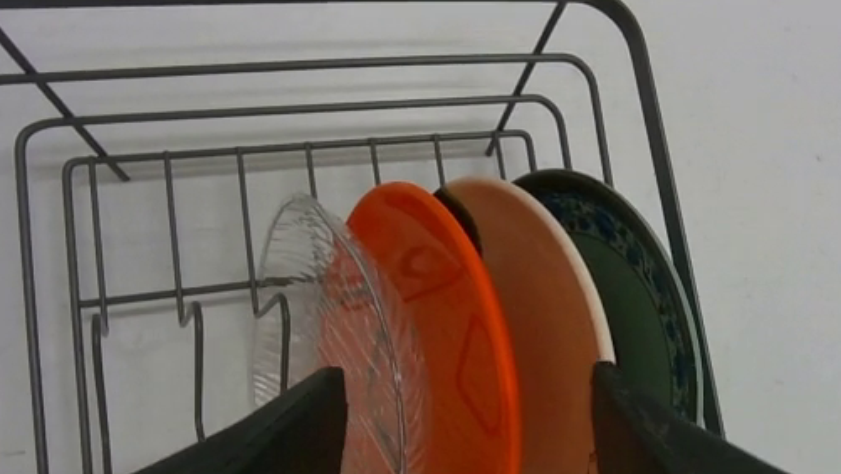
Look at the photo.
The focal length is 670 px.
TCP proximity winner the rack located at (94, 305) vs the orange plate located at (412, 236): The orange plate
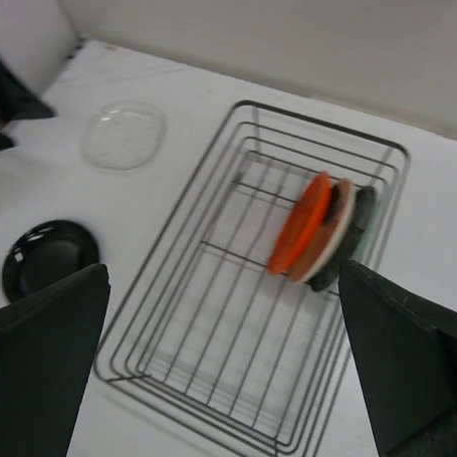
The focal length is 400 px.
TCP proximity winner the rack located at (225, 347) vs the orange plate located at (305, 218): The orange plate
